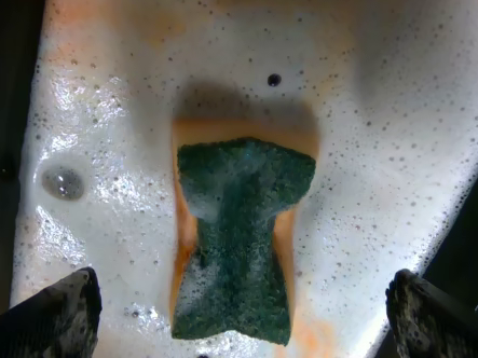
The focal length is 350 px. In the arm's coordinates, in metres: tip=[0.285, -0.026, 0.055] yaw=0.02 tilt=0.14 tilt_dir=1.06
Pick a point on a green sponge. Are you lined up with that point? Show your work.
Green sponge: at (236, 238)
Going straight down, the gripper lands at: (234, 222)
Gap right in the image ≈ 0.001 m
Gap up in the image ≈ -0.007 m
Image right, in the arm's axes = (cos(yaw), sin(yaw)) = (cos(0.02), sin(0.02)) = (1.000, 0.020)
Image up, in the arm's axes = (-sin(yaw), cos(yaw)) = (-0.020, 1.000)
Move = gap right × image right + gap up × image up = 0.001 × (1.000, 0.020) + (-0.007) × (-0.020, 1.000) = (0.001, -0.007) m
New position = tip + move = (0.285, -0.026) + (0.001, -0.007) = (0.286, -0.033) m
Length of the move = √(0.001² + (-0.007)²) = 0.007 m
Lined up (within 0.02 m)? 0.007 < 0.02, so yes
